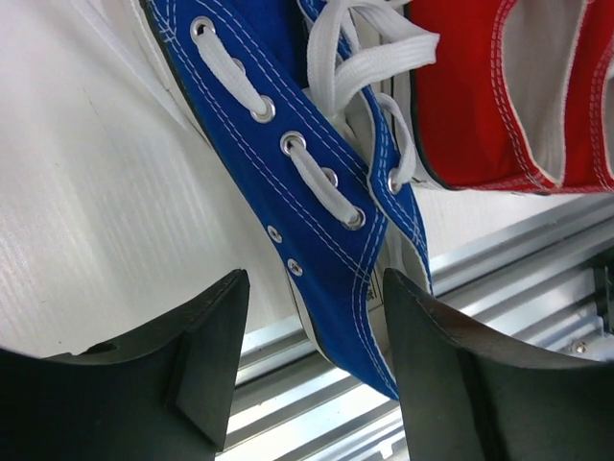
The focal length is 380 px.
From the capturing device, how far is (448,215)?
0.769 feet

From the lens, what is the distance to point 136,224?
17.3cm

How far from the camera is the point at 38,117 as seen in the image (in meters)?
0.153

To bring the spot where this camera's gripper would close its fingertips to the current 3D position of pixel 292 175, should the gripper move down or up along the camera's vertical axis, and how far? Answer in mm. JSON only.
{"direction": "up", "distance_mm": 39}

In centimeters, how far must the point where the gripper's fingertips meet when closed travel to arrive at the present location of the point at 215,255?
6.3

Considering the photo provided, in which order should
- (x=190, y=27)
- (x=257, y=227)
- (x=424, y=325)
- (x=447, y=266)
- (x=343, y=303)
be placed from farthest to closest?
(x=447, y=266) → (x=257, y=227) → (x=343, y=303) → (x=190, y=27) → (x=424, y=325)

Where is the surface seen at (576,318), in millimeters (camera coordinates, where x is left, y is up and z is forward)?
(-208, -69, 292)

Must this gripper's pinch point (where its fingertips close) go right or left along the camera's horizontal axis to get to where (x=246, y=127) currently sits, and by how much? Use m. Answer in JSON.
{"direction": "left", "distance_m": 0.025}

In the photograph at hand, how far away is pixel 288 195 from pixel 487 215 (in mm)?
164

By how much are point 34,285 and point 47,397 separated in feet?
0.487

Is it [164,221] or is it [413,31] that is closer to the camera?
[413,31]

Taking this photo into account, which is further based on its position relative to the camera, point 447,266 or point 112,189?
point 447,266

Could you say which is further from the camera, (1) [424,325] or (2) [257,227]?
(2) [257,227]

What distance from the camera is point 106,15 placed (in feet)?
0.511

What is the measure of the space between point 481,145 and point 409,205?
0.169ft

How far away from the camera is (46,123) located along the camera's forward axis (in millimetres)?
155

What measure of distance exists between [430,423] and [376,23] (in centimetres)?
14.1

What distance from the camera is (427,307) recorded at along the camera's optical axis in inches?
3.96

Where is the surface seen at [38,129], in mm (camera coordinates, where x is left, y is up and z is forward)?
(113, 42, 154)

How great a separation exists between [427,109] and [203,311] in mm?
138

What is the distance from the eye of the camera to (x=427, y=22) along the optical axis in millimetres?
166

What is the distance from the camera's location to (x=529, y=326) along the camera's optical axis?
27.5 cm

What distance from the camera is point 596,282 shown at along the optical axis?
29.3 cm

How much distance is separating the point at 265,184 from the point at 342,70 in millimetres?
48

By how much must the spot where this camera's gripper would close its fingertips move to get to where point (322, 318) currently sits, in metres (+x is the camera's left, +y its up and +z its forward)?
(-0.004, -0.018, 0.012)

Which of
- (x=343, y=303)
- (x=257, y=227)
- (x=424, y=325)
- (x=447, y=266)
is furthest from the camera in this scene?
(x=447, y=266)

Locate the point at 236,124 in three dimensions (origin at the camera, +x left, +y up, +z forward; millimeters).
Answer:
(27, 39, 136)
